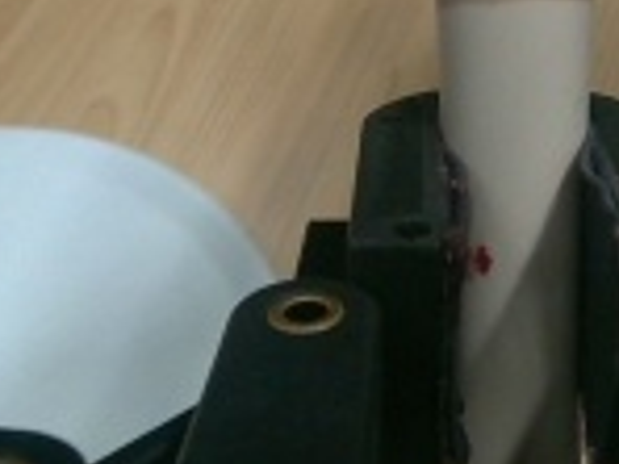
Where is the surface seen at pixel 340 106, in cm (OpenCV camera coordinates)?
(1.2, -4.5, 32.6)

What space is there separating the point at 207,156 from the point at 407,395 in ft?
0.800

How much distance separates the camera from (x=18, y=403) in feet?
0.861

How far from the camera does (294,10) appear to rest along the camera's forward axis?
35.3cm

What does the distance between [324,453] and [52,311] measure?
0.229 metres

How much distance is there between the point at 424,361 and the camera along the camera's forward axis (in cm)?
7.9

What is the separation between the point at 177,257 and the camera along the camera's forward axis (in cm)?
28.3

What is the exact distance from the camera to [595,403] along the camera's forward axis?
0.084 metres

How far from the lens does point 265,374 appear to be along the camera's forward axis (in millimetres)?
67

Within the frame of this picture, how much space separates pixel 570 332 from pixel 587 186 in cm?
1.5

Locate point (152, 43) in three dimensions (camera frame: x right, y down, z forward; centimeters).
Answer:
(-5.8, -7.2, 34.7)

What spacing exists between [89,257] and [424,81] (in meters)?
0.133

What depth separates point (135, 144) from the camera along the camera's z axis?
32.1cm

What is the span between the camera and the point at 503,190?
85 millimetres

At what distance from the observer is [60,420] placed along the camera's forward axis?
26.0 cm

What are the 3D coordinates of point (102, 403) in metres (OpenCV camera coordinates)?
(-0.055, 0.046, 0.261)
